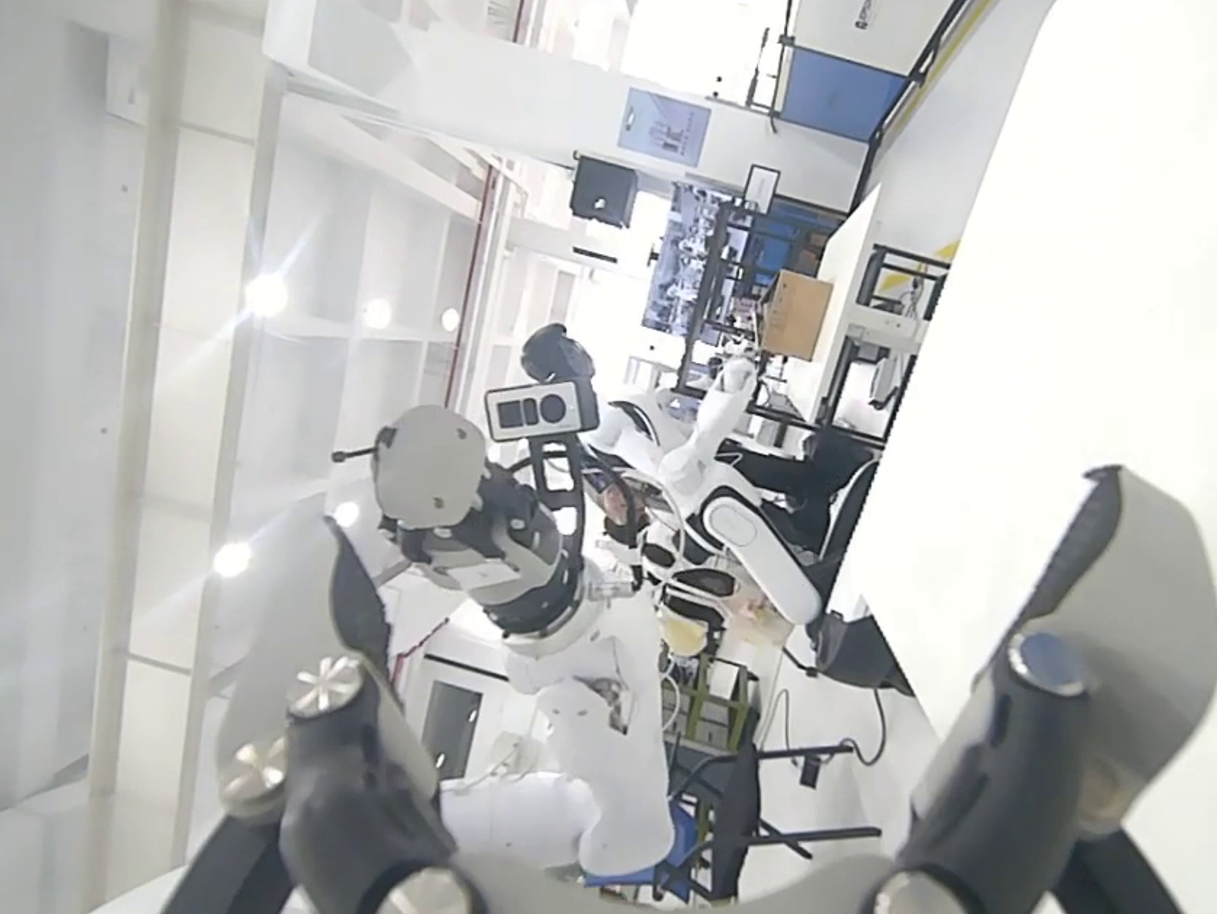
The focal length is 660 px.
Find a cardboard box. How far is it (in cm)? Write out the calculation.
Position in the image: (798, 305)
Edge pixels: (786, 355), (805, 276)
Apparent size = sqrt((805 - 786)^2 + (355 - 276)^2) = 81 px
Real size: about 20.9 cm
Depth = focal length * real size / apparent size = 660 * 20.9 / 81 = 170.3 cm
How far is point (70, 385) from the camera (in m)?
2.906
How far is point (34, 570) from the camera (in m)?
2.929
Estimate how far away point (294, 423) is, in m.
3.970
